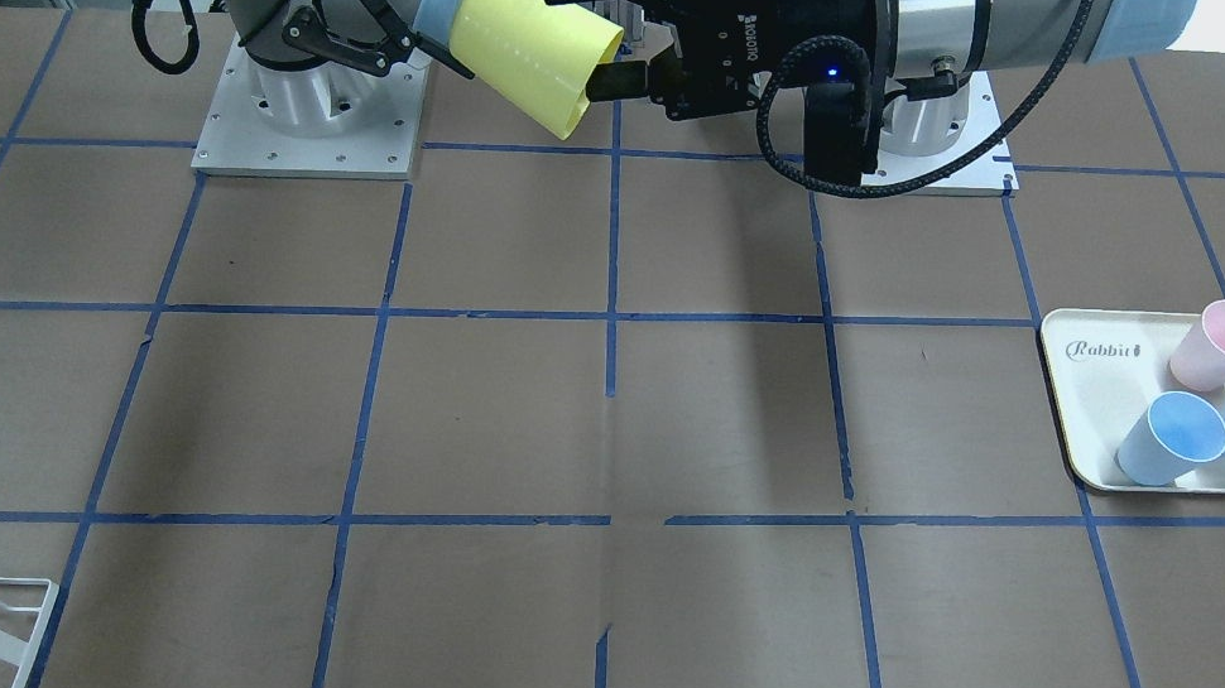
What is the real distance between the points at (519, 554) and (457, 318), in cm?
28.0
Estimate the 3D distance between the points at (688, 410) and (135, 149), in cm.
74.6
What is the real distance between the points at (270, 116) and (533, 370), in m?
0.470
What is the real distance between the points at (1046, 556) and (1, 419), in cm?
103.7
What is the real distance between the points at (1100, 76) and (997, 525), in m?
0.703
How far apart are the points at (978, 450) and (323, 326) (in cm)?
70.4
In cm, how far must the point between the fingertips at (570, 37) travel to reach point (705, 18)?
8.6
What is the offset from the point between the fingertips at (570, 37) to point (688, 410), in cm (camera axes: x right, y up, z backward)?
7.1, -22.1, -41.7
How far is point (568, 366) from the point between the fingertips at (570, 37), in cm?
48.1
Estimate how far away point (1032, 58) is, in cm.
45.4
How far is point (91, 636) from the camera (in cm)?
77.5
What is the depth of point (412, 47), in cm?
51.8
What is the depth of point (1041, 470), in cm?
90.1
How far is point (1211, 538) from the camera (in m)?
0.869
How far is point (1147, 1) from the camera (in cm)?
42.7
